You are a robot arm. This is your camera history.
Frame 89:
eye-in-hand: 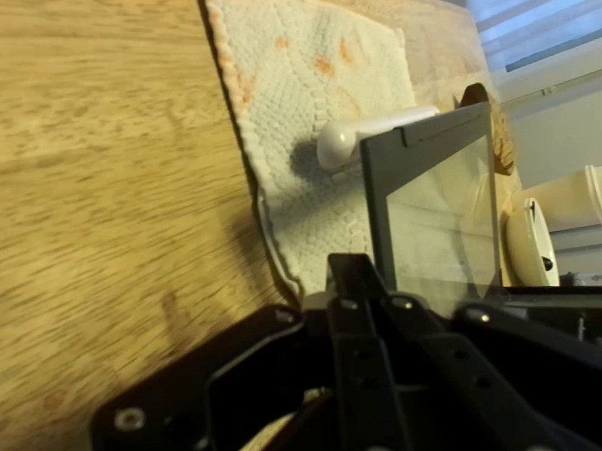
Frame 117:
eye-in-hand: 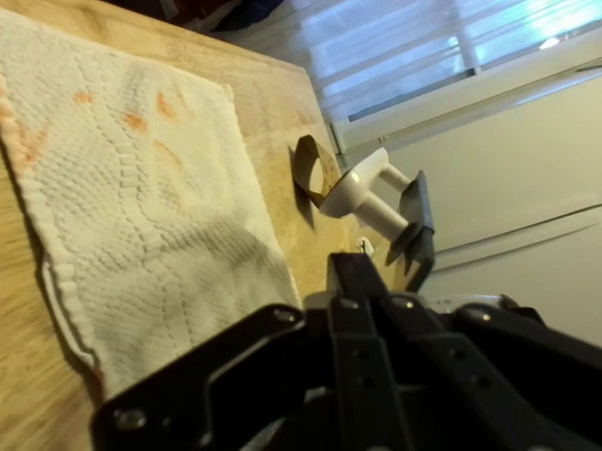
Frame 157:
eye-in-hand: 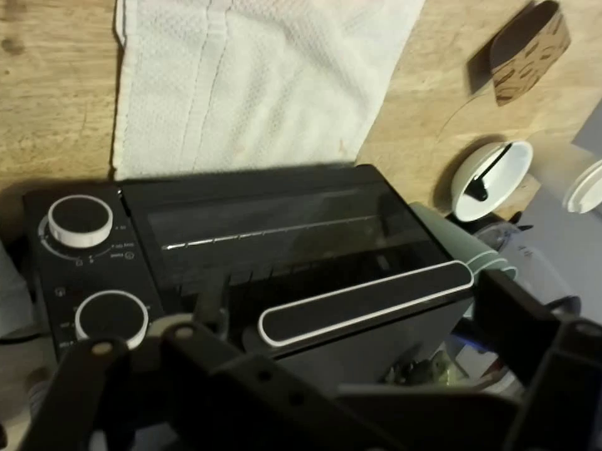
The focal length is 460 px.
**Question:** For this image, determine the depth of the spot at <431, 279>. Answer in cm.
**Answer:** 41.8 cm

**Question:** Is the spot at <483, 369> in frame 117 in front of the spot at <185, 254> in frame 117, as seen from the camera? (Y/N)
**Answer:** Y

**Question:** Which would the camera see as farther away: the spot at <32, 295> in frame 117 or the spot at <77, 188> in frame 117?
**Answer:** the spot at <77, 188> in frame 117

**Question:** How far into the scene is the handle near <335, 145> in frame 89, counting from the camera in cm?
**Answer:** 22.9 cm

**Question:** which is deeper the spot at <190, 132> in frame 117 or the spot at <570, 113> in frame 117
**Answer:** the spot at <570, 113> in frame 117

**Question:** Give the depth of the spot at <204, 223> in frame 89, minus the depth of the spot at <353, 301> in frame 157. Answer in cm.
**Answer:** -18.8 cm

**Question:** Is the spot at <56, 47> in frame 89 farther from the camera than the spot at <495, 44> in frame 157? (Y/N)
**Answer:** N

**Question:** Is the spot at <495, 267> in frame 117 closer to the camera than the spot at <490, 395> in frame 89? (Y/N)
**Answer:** N

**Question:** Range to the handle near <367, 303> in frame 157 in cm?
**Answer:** 36.7 cm

